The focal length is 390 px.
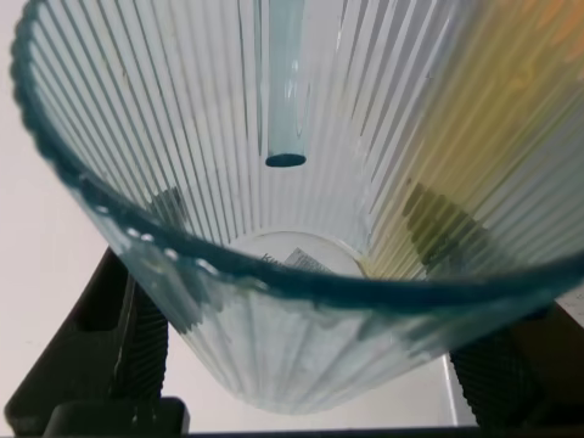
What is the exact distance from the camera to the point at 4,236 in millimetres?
401

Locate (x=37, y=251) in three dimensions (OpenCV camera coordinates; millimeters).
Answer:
(-277, 35, 407)

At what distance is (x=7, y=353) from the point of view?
0.413 metres

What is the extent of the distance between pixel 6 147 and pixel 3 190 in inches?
1.79

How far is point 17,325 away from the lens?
0.411m

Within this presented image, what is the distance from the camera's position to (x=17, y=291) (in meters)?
0.408

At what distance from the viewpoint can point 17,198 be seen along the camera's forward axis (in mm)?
400

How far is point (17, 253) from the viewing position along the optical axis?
1.327ft

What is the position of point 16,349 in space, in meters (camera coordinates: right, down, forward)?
(-0.306, 0.145, 0.414)

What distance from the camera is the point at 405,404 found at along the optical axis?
1.512ft

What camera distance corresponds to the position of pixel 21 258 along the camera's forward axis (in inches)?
15.96
